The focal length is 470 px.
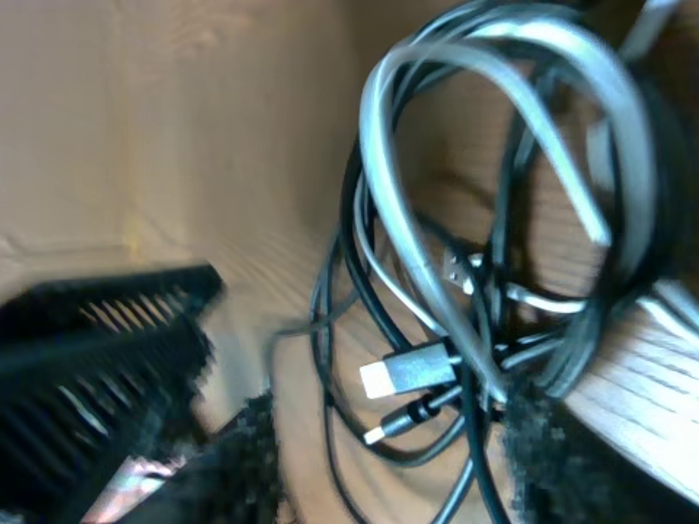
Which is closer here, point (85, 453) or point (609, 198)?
point (609, 198)

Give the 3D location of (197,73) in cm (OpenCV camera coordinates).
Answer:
(-13.3, -16.6, 42.0)

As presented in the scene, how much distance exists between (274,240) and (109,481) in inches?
7.60

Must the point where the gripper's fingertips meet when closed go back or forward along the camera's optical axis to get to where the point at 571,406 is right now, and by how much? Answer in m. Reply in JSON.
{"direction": "forward", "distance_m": 0.038}

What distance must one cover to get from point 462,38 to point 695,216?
2.97 inches

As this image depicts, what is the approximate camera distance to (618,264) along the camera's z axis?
0.11m

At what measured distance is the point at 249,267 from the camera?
0.35m

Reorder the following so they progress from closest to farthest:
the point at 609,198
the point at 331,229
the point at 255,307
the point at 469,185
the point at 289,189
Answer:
the point at 609,198, the point at 469,185, the point at 331,229, the point at 289,189, the point at 255,307

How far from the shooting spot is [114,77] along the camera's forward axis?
0.78 meters

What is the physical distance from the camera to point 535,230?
0.14 metres

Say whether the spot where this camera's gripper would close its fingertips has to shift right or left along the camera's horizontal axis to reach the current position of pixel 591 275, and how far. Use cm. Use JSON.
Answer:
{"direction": "right", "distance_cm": 6.0}

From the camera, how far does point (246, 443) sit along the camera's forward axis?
8.3 cm

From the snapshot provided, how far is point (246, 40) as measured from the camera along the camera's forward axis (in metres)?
0.31

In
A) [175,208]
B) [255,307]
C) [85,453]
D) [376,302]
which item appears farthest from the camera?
[175,208]

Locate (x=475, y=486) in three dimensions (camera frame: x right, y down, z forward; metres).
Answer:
(0.046, 0.083, 0.171)

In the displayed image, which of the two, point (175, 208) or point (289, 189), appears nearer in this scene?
point (289, 189)

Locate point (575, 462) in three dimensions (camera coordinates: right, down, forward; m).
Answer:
(0.031, 0.027, 0.062)

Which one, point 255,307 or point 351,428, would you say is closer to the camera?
point 351,428

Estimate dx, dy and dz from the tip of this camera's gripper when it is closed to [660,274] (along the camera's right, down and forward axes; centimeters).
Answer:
(6.7, -3.2, 1.1)

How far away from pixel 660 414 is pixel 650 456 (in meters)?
0.01

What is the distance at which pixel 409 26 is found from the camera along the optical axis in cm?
17.5

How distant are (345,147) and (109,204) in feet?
2.35

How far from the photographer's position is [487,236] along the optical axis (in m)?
0.15

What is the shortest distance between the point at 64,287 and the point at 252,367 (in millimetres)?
197

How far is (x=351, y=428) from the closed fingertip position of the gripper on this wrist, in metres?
0.16

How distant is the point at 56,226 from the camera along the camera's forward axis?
783 mm

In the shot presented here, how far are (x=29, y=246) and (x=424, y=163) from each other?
800 mm
